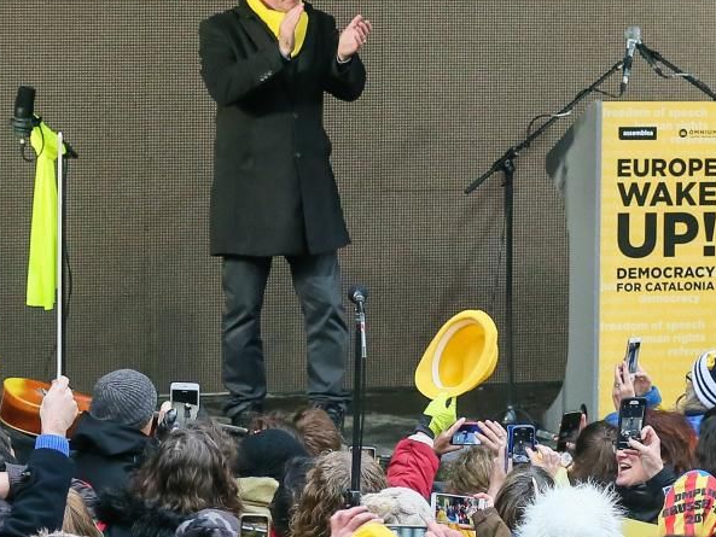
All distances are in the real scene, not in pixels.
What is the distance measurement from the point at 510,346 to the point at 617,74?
2481 millimetres

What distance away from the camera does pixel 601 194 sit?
12.5 m

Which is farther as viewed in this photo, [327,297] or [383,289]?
[383,289]

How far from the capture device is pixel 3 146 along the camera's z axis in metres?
15.3

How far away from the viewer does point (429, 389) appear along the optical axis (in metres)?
11.1

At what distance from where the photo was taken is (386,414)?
14735mm

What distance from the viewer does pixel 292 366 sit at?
1584cm

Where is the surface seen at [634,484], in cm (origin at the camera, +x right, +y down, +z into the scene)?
(62, 49, 787)

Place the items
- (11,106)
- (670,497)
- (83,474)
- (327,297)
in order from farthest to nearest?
(11,106), (327,297), (83,474), (670,497)

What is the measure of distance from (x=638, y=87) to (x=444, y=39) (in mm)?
933

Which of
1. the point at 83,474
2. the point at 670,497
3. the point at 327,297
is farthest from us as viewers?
the point at 327,297

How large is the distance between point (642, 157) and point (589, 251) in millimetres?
435

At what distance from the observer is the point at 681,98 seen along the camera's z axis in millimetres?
16391

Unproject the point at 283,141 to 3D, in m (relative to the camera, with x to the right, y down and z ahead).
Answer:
(-0.26, -0.44, 12.22)

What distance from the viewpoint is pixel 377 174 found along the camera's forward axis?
1598 cm

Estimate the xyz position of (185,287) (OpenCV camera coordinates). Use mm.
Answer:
(-780, 87, 15734)

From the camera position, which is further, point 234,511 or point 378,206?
point 378,206

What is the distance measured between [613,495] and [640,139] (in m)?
5.15

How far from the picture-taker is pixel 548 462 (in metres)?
8.73

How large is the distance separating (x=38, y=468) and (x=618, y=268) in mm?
6200

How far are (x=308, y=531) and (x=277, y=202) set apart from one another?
5303mm

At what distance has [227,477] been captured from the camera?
24.6 ft

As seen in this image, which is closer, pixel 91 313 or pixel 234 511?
pixel 234 511
